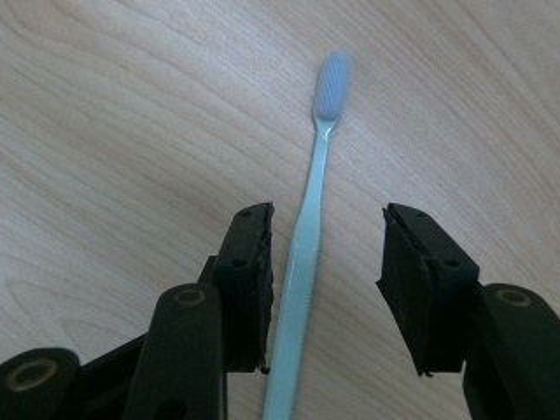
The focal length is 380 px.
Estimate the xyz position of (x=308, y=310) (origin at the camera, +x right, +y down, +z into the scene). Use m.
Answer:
(0.013, 0.046, 0.172)

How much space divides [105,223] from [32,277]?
0.039 meters

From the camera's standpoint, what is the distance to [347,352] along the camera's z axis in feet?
0.575

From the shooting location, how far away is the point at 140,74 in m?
0.160

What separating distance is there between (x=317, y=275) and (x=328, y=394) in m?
0.058

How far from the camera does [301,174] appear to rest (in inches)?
6.54

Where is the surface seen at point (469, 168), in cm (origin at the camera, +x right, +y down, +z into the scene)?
(8.6, -1.9, 16.8)

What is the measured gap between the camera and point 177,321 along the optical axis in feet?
0.208

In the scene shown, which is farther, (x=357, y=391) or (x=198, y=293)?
(x=357, y=391)

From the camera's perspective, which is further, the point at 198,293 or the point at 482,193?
the point at 482,193

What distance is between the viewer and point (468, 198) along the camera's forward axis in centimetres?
16.9

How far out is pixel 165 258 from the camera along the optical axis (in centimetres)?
16.7

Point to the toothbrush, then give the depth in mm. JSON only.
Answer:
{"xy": [312, 237], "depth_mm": 166}

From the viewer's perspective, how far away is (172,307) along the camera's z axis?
0.067 m

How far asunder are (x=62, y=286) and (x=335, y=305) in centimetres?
11.9

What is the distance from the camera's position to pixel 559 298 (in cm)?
17.6
